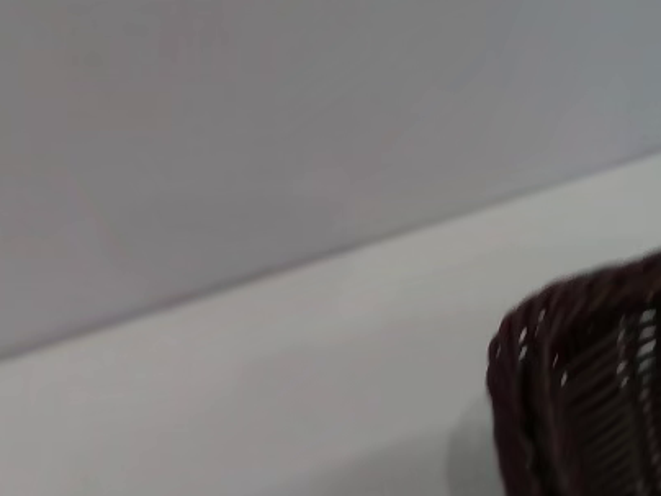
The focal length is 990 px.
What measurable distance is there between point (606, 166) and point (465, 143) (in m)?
0.107

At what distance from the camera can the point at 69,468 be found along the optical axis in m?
0.504

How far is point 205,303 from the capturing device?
577mm

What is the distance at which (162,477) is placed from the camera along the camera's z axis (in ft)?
1.614

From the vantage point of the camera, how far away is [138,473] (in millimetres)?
496

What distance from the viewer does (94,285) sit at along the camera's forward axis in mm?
551

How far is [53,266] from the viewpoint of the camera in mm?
534

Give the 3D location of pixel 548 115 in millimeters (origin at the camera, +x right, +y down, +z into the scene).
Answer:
(128, -78, 580)

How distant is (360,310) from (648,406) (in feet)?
0.550

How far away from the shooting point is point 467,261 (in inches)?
22.59

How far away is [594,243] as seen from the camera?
1.882ft

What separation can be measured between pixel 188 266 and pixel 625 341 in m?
0.244

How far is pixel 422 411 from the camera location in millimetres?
498

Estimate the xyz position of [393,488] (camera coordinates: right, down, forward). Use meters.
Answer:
(0.030, 0.113, 0.468)

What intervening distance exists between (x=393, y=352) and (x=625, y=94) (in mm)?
214

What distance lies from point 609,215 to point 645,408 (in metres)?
0.166

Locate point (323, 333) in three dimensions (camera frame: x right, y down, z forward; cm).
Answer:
(-0.4, 4.7, 54.6)

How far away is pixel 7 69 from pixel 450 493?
27.8 cm
